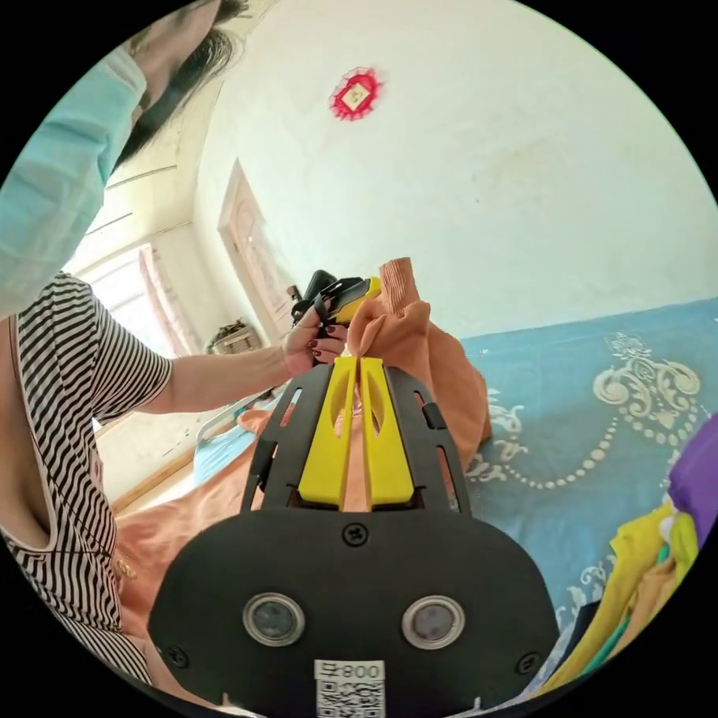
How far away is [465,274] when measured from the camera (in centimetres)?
65.1

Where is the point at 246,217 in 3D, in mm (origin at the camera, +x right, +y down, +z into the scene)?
(-966, -1230, 1561)

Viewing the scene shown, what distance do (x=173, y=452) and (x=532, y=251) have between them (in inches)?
152.00

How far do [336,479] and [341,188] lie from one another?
1063 millimetres

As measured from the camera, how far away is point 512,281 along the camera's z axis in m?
0.55

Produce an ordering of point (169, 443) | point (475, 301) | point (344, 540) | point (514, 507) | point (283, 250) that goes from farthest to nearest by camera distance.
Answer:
point (169, 443) > point (283, 250) > point (475, 301) > point (514, 507) > point (344, 540)

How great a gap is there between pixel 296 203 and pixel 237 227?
1222 mm

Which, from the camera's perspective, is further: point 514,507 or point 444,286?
point 444,286

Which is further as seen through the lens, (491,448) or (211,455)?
(211,455)

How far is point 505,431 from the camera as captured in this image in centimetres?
29.8

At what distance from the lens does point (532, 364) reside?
1.336ft

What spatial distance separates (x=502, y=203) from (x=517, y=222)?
70 mm

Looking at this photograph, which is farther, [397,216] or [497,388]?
[397,216]

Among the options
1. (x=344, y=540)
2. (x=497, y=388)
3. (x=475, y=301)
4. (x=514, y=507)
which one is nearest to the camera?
(x=344, y=540)

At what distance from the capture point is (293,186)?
965 millimetres

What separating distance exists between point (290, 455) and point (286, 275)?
1.70 m

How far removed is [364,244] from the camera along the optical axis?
86.6 centimetres

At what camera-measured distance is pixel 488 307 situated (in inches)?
25.40

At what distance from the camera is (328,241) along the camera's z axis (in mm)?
994

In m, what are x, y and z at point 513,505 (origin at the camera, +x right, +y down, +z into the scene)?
(0.178, 0.166, 0.183)

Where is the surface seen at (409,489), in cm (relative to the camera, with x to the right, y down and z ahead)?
(1.5, 3.9, 5.9)

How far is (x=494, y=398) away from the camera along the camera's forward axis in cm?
38.5

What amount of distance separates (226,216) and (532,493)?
107.34 inches
